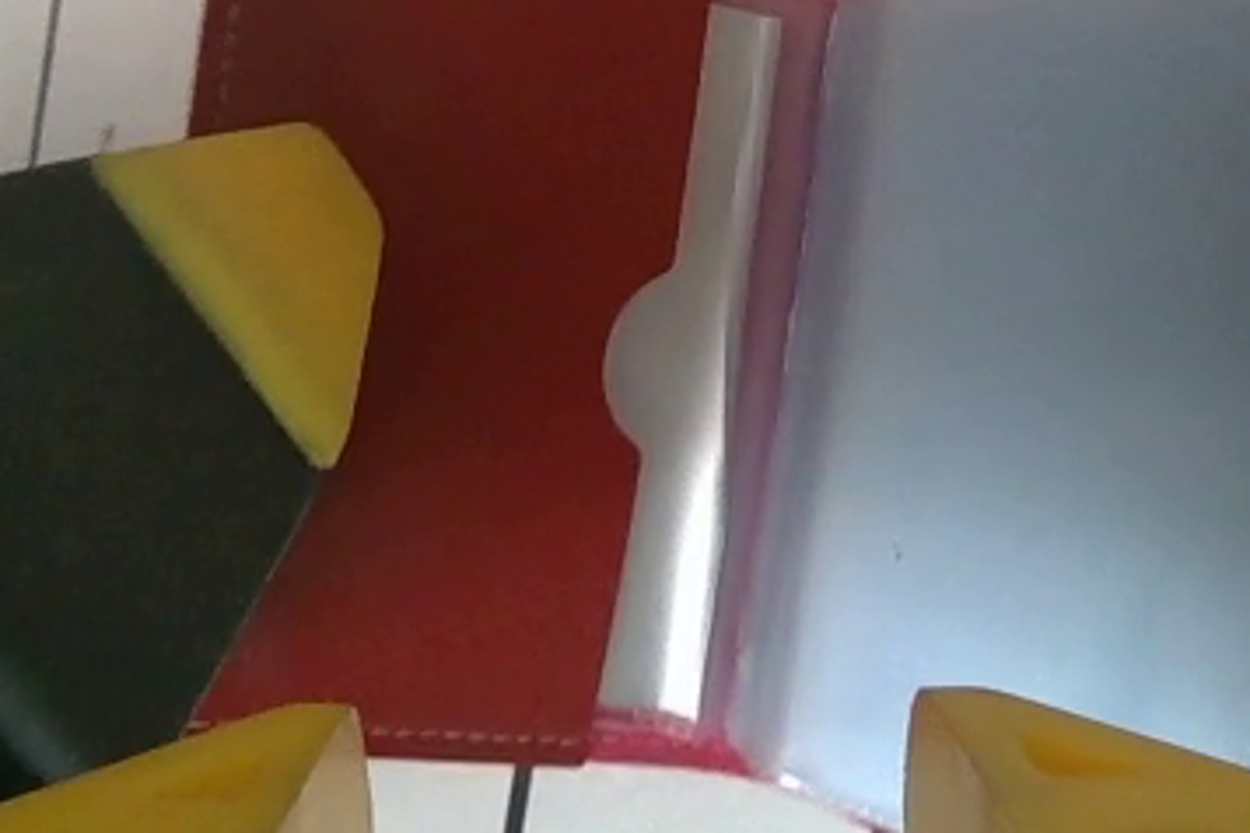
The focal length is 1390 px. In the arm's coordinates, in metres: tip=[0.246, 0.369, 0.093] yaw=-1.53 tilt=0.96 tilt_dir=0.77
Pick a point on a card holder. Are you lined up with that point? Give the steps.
Card holder: at (575, 103)
Where the gripper would land if it went straight down: (1134, 670)
Error right in the image: about -0.043 m
Error up in the image: about 0.066 m
Image right, in the arm's axes = (cos(yaw), sin(yaw)) = (cos(-1.53), sin(-1.53)) = (0.041, -0.999)
Image up, in the arm's axes = (-sin(yaw), cos(yaw)) = (0.999, 0.041)
Move = error right * image right + error up * image up = -0.043 * (0.041, -0.999) + 0.066 * (0.999, 0.041) = (0.064, 0.046) m
Goal = tip + move = (0.246, 0.369) + (0.064, 0.046) = (0.310, 0.415) m
Distance to move = sqrt(0.064^2 + 0.046^2) = 0.079 m
Lined up (within 0.02 m)? 0.079 >= 0.02, so no
